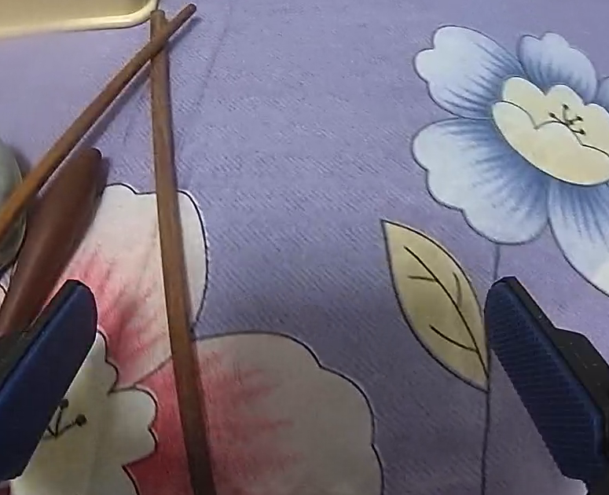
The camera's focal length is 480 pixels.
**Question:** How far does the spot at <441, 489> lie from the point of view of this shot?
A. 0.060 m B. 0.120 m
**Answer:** B

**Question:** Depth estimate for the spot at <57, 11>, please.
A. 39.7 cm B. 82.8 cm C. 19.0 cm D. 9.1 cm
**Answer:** C

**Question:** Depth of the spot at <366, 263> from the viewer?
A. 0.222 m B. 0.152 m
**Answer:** B

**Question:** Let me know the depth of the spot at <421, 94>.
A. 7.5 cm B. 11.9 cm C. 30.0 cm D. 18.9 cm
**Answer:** D

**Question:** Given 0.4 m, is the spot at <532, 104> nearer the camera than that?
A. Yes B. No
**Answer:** A

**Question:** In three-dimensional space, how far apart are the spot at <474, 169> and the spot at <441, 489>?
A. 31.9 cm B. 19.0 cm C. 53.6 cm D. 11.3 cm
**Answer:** D

